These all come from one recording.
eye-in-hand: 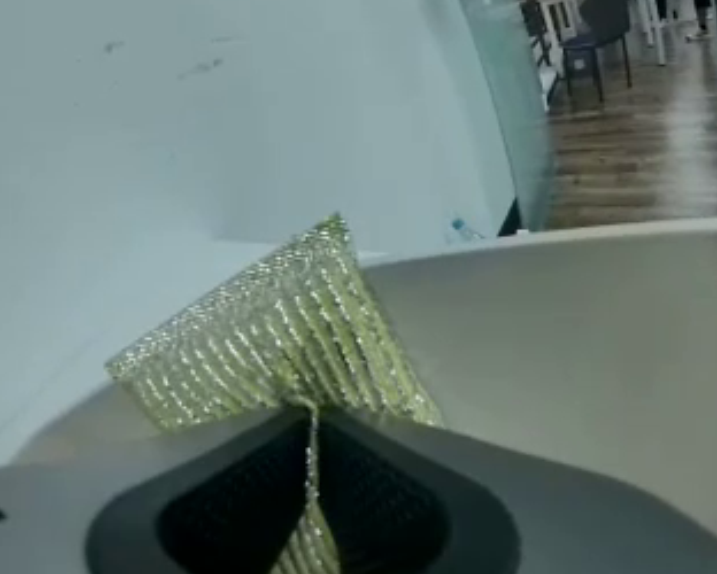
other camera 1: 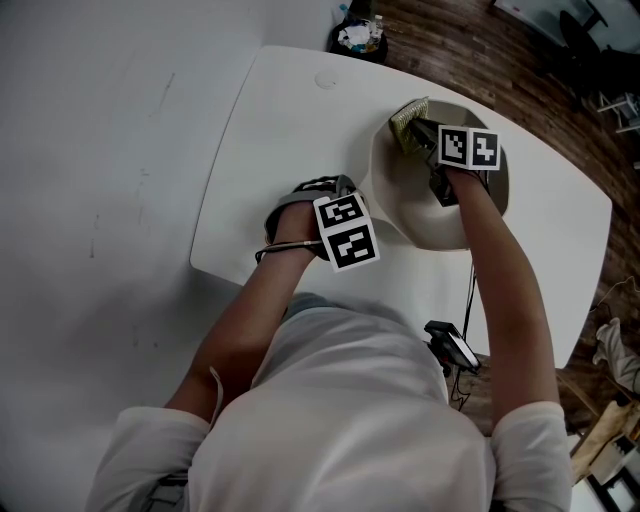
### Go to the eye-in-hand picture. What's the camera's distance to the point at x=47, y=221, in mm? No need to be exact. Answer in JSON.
{"answer_mm": 314}

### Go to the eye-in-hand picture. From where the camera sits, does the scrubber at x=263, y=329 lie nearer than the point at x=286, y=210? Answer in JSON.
{"answer": true}

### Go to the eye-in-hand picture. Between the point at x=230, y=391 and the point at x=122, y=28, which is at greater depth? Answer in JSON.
{"answer": "point at x=122, y=28"}

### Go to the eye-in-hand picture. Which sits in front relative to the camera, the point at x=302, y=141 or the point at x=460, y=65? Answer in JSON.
{"answer": "point at x=302, y=141"}

